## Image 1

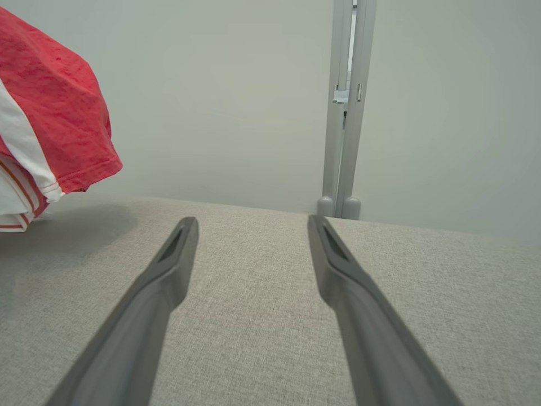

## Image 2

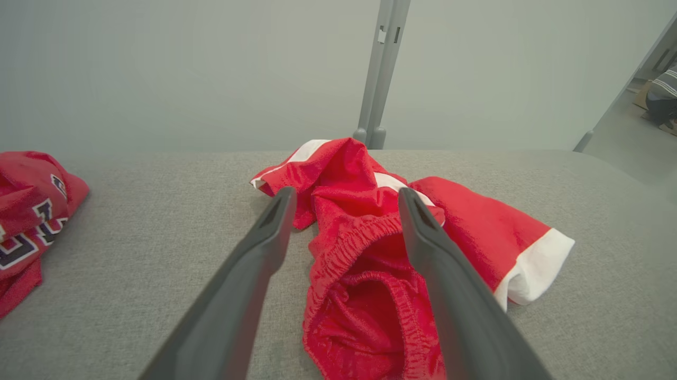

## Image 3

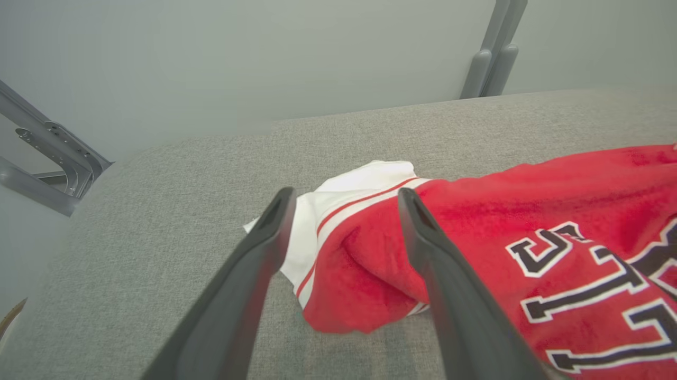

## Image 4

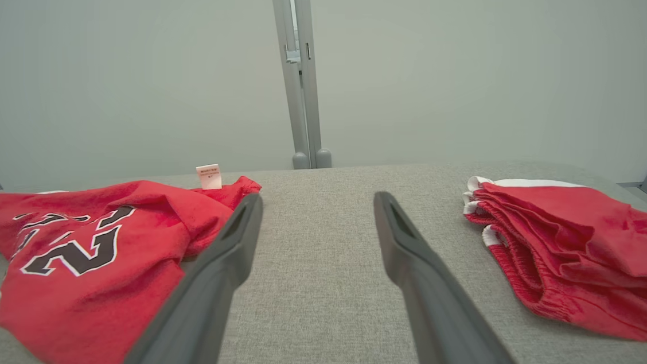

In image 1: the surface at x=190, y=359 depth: 18.8 centimetres.
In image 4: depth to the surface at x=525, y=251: 22.4 centimetres.
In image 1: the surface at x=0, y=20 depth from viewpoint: 20.2 centimetres.
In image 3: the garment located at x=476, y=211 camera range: 15.4 centimetres.
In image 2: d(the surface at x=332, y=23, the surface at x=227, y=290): 56.1 centimetres.
